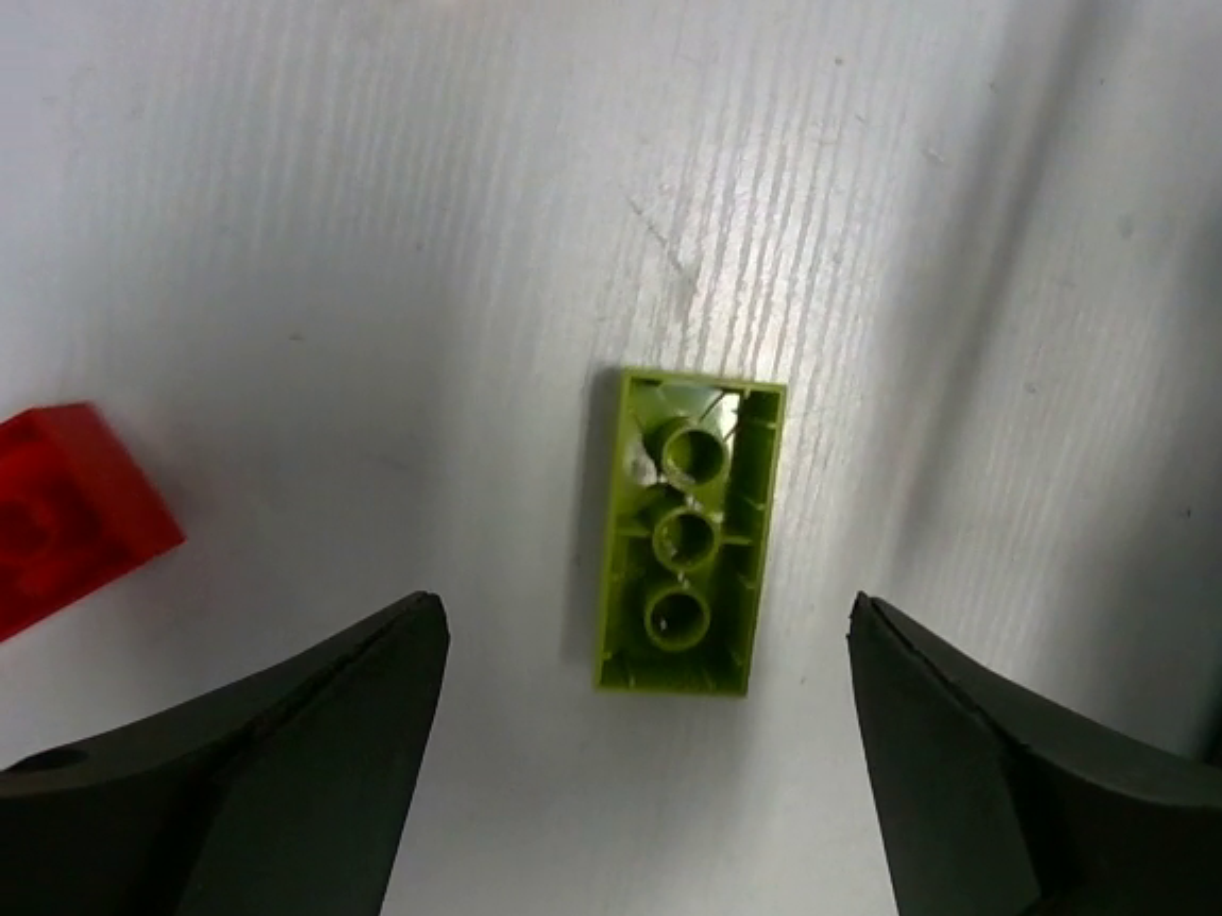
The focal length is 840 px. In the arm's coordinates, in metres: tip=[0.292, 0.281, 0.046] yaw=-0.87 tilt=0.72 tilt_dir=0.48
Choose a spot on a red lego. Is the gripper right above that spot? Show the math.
Red lego: at (81, 515)
Spot straight below the gripper: (632, 589)
Gap right in the picture ≈ -0.097 m
Gap up in the picture ≈ 0.018 m
Picture right, in the arm's axes = (cos(yaw), sin(yaw)) = (cos(-0.87), sin(-0.87)) = (0.645, -0.764)
Picture up, in the arm's axes = (-sin(yaw), cos(yaw)) = (0.764, 0.645)
Move = gap right × picture right + gap up × picture up = -0.097 × (0.645, -0.764) + 0.018 × (0.764, 0.645) = (-0.049, 0.086) m
New position = tip + move = (0.292, 0.281) + (-0.049, 0.086) = (0.243, 0.367) m
Distance to move = √((-0.049)² + 0.086²) = 0.099 m
Lined up (within 0.02 m)? 0.099 ≥ 0.02, so no
